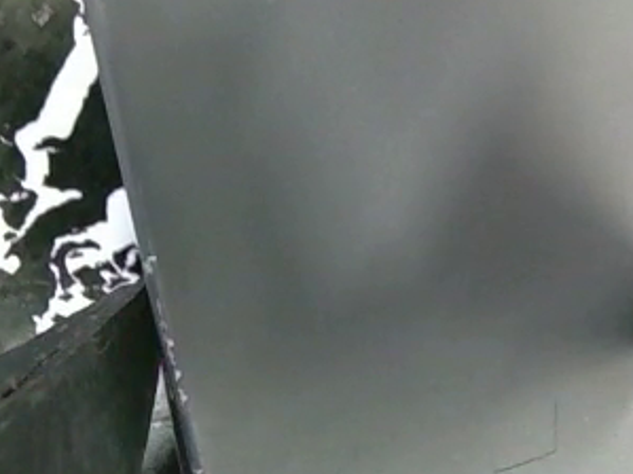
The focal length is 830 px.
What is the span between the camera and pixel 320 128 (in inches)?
4.42

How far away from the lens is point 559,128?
0.122m

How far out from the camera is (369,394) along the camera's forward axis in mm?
130

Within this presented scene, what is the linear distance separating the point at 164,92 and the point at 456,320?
0.185 ft

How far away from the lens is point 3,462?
0.085 metres

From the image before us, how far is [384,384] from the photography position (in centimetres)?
13.0

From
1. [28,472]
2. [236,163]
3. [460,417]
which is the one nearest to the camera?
[28,472]

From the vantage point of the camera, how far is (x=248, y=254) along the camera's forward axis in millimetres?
117

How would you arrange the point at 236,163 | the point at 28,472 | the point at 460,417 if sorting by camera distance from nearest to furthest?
the point at 28,472
the point at 236,163
the point at 460,417

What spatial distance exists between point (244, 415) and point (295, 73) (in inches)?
2.02

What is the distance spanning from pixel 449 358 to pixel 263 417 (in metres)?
0.030

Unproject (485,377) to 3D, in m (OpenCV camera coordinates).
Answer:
(0.028, 0.023, 0.135)

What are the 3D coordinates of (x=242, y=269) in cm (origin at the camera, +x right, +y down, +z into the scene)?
(-1.0, 0.4, 11.7)

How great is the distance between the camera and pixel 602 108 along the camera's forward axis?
0.401 ft

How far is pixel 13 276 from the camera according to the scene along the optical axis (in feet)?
0.503

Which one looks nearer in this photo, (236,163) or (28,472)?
(28,472)

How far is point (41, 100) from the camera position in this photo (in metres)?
0.143

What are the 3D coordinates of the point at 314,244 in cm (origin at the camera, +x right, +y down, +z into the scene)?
(0.0, 0.1, 11.8)

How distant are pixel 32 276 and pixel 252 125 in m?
0.064

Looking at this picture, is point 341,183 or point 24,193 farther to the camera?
point 24,193

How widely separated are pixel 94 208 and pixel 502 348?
2.97 inches

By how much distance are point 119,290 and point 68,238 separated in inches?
1.01
